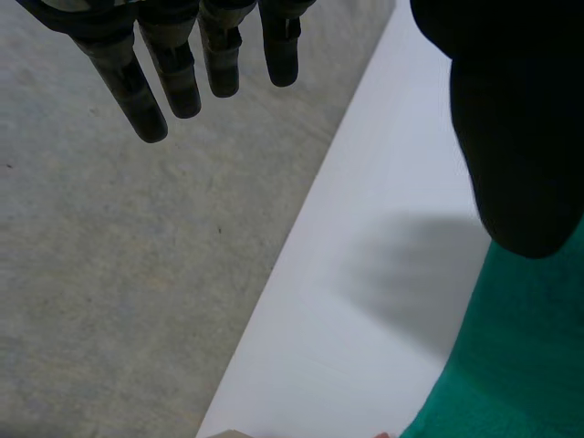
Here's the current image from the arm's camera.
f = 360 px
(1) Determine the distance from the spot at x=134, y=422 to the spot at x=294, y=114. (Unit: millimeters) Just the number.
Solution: 515
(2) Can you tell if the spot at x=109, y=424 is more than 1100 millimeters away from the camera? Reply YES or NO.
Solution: NO.
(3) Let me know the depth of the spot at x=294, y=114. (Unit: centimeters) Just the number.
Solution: 56.1
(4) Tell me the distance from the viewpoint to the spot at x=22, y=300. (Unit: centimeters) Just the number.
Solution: 46.1
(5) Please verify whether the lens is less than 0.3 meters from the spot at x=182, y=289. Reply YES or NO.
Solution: NO.
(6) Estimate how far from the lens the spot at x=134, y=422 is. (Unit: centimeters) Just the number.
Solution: 51.2
